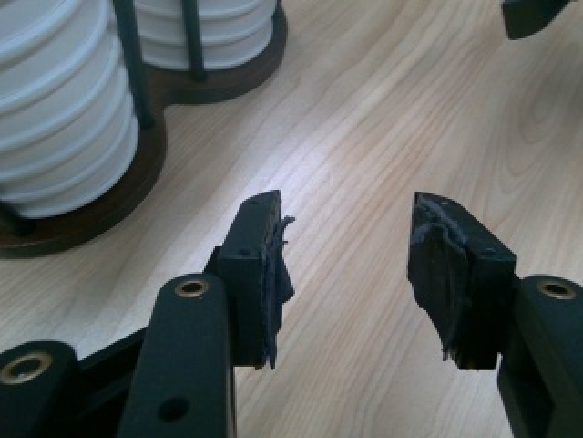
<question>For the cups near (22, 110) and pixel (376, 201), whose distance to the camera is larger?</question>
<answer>pixel (376, 201)</answer>
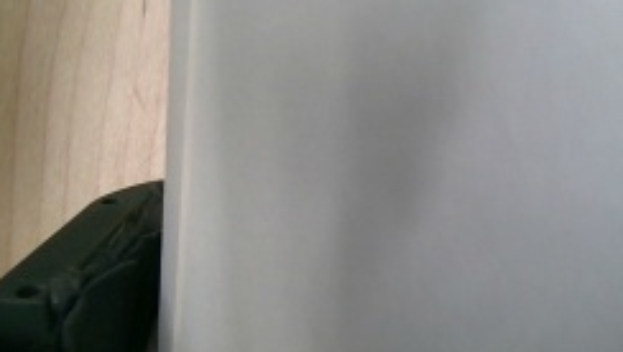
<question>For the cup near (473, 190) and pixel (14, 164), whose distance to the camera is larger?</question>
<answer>pixel (14, 164)</answer>
